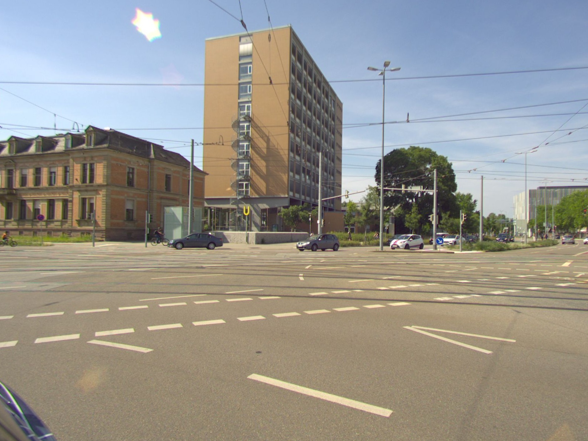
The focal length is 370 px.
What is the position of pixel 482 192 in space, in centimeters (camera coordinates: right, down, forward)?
(1889, -273, 3636)

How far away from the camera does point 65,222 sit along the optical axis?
158ft

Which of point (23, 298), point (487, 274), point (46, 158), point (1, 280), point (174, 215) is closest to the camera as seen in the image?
point (23, 298)

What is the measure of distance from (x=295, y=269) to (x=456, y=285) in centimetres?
626

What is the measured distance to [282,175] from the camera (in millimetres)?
67331

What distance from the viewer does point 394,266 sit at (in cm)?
1738

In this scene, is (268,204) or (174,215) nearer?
(174,215)

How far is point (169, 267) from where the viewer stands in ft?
51.6

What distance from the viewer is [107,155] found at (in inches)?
1779

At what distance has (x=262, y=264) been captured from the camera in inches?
674

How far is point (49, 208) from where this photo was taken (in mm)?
49737

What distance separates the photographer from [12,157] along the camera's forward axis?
5141 centimetres

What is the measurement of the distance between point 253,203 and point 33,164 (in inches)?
1306

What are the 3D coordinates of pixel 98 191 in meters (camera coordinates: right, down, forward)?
(-23.32, -3.37, 45.43)

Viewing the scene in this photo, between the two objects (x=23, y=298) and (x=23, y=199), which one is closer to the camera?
(x=23, y=298)

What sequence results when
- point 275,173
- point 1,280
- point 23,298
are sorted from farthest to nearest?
1. point 275,173
2. point 1,280
3. point 23,298

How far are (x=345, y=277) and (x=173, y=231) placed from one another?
1405 inches

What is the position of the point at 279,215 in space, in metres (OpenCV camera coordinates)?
(-2.39, -0.80, 64.43)

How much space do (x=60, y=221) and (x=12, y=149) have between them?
547 inches

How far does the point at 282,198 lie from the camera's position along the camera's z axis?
222 ft

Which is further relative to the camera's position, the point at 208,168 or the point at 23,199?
the point at 208,168

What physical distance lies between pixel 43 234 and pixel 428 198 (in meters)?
62.9

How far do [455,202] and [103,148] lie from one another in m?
62.4
